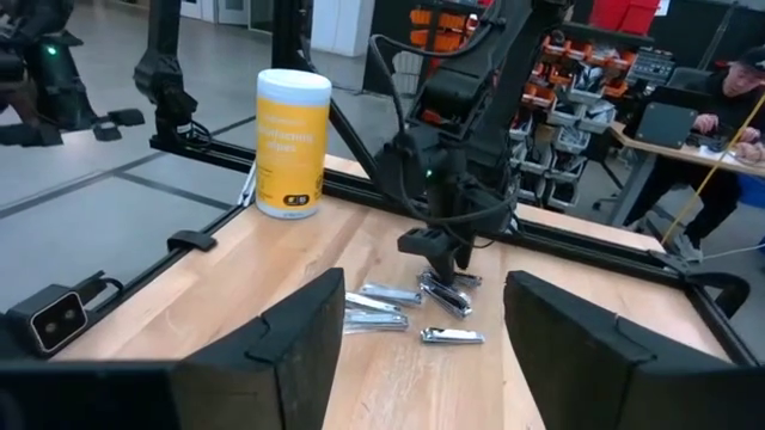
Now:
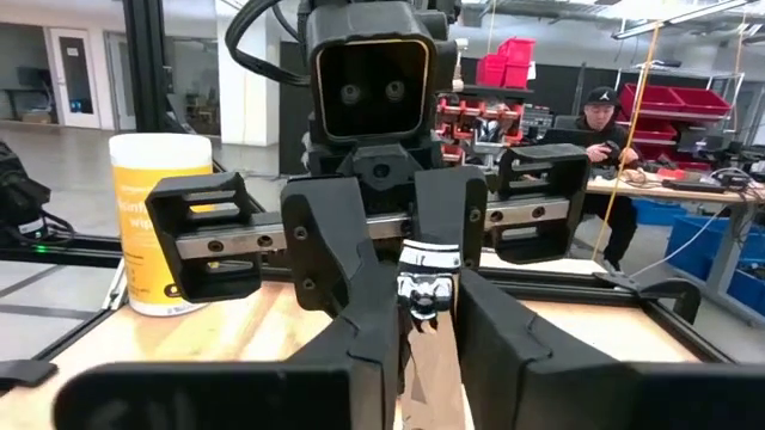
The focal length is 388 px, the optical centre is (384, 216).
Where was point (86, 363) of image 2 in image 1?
[232, 243]
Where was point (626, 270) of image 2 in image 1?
[706, 250]
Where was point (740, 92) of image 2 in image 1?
out of view
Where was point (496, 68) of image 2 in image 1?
[616, 8]
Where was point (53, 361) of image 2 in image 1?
[212, 236]
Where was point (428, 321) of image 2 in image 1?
moved
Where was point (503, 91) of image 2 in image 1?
[618, 36]
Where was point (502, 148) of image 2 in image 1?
[600, 100]
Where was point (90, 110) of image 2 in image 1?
[193, 0]
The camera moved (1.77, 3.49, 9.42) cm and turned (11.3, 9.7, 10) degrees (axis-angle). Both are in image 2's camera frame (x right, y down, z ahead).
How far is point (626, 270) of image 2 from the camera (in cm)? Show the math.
Match in image 1: (706, 250)
Lens distortion: small
Without the rotation = (706, 250) rotated by (-11.3, -9.7, -10) degrees = (621, 274)
Parallax in x = 621 − 626 = -5 px, too small to triangulate
Depth ≈ 276.9 cm
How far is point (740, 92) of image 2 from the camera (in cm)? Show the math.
Match in image 1: out of view, so can't triangulate
Depth ≈ 440.3 cm
